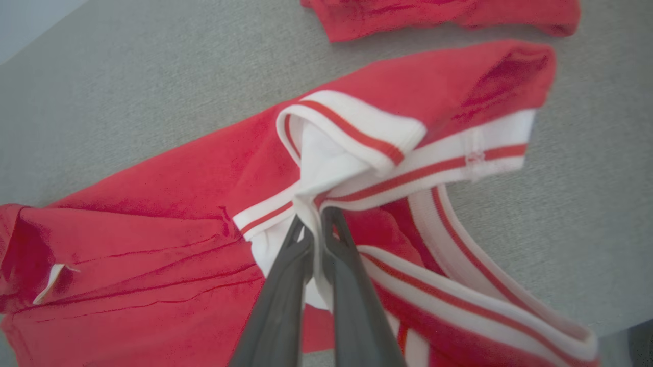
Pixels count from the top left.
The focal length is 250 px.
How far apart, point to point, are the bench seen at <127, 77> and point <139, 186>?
10.9 cm.
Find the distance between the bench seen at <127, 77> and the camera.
21.4 cm.
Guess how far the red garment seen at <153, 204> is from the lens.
18.4 cm.
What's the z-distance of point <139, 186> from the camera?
18.4 cm.
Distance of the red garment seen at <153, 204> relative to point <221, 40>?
14.0 cm.
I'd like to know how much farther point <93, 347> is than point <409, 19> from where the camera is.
4.7 cm.
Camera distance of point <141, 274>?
18.2 cm.
